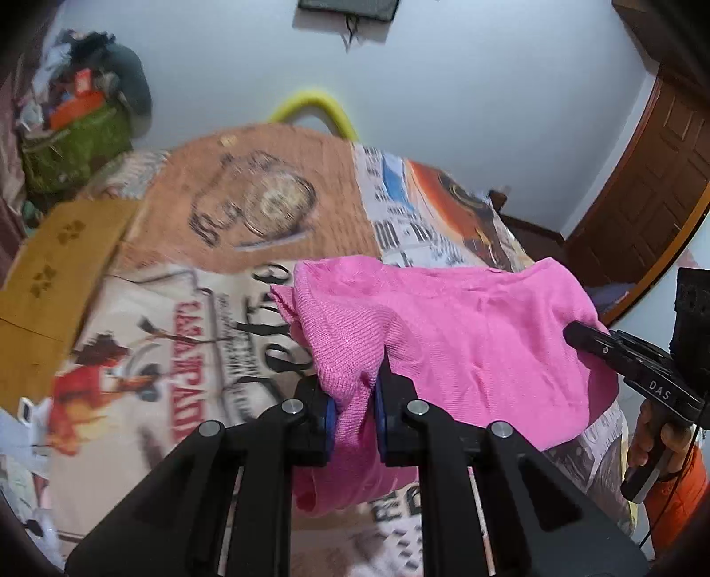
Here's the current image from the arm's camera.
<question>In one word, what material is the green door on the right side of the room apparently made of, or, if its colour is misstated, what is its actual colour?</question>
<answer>Brown</answer>
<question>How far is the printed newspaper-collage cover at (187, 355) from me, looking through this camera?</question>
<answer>~25.2 centimetres.</answer>
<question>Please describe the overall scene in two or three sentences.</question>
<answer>A black gripper in the foreground holds a piece of pink fabric above a surface covered with a newspaper-style print, while a second black device, held by a hand, grips the fabric at the right. Behind them are a pale wall, a curved yellow object and a brown door. A green container piled with assorted items stands at the upper left.</answer>
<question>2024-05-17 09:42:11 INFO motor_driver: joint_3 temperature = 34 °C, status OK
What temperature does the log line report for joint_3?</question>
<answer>34 °C</answer>
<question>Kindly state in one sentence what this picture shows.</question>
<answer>The picture shows two black gripping devices holding a pink cloth above a cover printed with newspaper-style text and illustrations.</answer>
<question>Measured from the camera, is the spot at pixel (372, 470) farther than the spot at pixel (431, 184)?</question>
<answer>Nope.</answer>
